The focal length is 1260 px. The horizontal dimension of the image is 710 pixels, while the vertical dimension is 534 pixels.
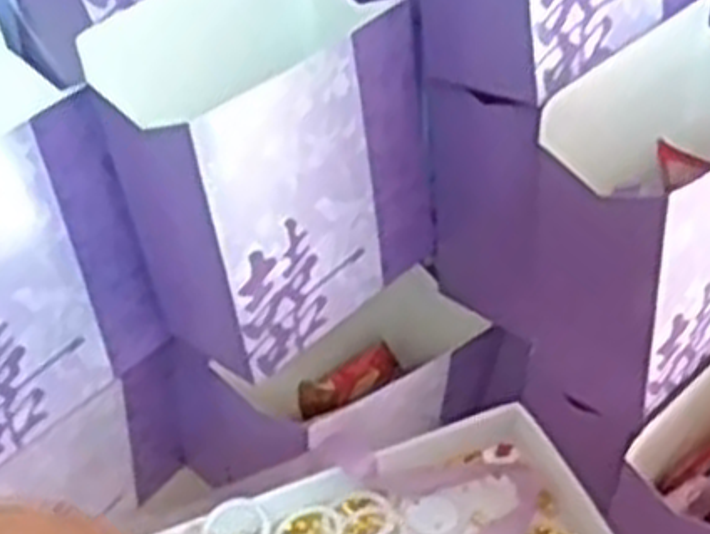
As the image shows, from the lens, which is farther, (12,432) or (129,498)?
(129,498)

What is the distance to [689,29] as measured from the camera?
55.4 cm

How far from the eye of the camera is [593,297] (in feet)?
1.93

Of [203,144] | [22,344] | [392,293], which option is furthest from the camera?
[392,293]

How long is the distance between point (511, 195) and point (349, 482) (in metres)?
0.15

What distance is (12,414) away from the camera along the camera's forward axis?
610mm

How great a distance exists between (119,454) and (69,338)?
0.366ft

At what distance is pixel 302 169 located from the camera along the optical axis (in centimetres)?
56.6

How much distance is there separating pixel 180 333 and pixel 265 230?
0.10 m

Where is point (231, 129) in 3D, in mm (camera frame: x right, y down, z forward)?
(-52, -58, 533)

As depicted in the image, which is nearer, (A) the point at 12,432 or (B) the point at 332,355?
(A) the point at 12,432

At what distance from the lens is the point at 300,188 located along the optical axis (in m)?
0.57

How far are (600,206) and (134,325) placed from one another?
24.4 centimetres

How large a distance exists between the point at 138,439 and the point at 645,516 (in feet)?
0.93

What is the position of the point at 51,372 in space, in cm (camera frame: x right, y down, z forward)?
(-14.7, 5.1, 61.7)

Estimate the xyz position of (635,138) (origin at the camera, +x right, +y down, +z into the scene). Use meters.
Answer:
(0.134, -0.062, 0.600)

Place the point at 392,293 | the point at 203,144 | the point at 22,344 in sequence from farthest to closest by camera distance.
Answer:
the point at 392,293
the point at 22,344
the point at 203,144

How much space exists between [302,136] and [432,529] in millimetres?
192

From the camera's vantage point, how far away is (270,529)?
22.75 inches

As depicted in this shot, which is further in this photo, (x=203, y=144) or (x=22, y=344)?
(x=22, y=344)

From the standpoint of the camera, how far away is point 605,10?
517 mm

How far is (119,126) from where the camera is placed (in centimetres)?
55.0

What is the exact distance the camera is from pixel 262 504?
1.895 feet
